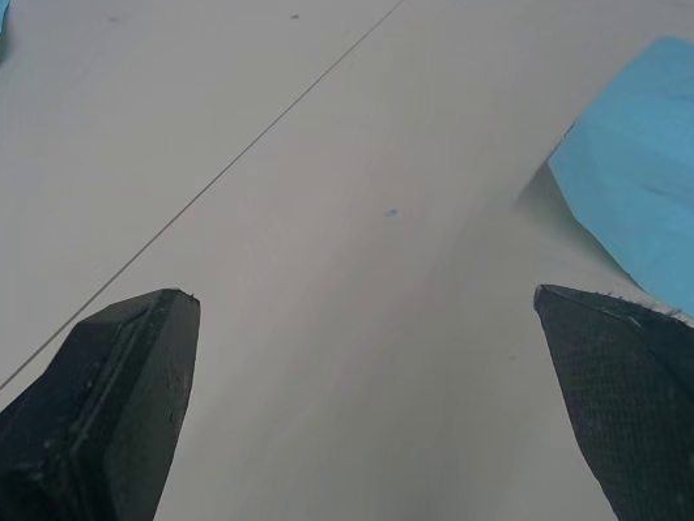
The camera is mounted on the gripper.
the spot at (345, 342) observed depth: 21.3 cm
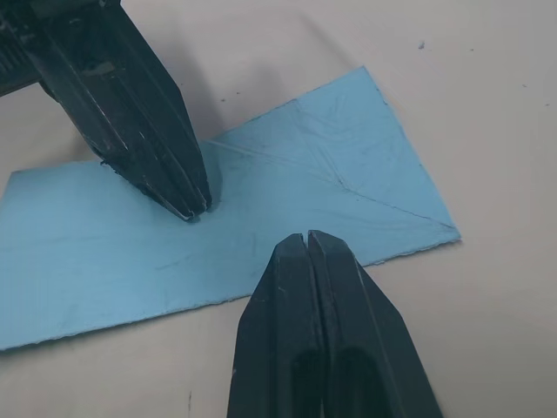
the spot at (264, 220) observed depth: 10.6 cm
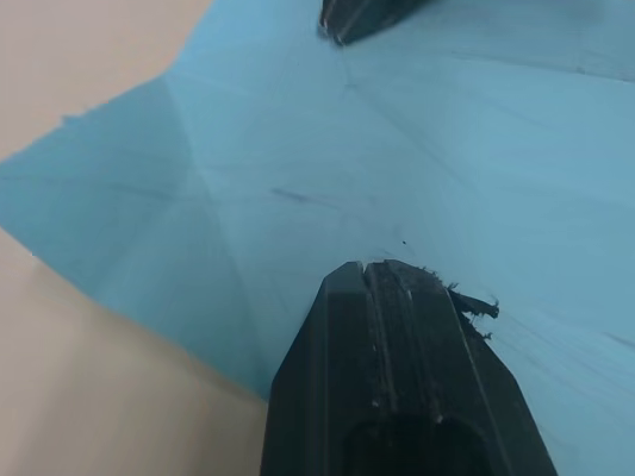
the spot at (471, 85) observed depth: 11.7 cm
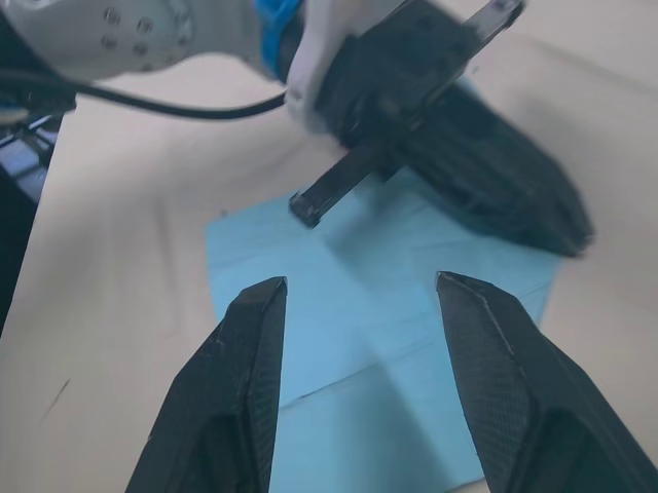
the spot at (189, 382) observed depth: 6.2 cm
